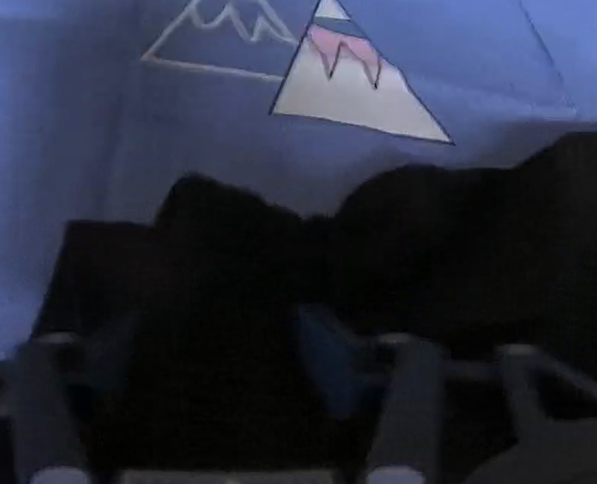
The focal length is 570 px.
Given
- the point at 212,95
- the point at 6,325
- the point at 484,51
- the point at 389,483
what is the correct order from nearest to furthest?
the point at 389,483
the point at 6,325
the point at 212,95
the point at 484,51

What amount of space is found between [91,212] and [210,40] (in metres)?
0.112

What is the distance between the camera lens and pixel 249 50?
0.864ft

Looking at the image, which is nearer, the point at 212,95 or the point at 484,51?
the point at 212,95

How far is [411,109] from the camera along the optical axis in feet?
0.912

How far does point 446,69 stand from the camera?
0.305m

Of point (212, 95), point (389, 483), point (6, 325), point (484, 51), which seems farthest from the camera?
point (484, 51)

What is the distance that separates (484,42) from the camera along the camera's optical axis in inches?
13.04

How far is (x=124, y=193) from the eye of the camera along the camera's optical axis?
20.5cm

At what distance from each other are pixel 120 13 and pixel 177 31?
0.030 metres

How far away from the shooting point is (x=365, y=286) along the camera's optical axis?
0.195m

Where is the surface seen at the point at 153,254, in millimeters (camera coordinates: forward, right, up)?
(171, -44, -4)

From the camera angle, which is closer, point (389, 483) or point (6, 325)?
point (389, 483)

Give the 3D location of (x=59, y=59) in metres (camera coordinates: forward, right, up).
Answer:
(0.225, -0.105, 0.080)

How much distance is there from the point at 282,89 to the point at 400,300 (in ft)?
0.390

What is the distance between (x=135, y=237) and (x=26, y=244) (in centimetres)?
4.5

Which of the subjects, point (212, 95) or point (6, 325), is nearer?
point (6, 325)

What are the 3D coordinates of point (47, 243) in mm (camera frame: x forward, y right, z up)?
(185, -88, -2)

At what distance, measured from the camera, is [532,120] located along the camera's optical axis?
0.307 metres

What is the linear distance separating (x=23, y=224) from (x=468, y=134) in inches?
8.52

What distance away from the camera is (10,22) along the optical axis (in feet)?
0.740

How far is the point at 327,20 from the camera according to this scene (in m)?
0.293

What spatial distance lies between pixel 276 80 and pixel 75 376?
19.9 centimetres
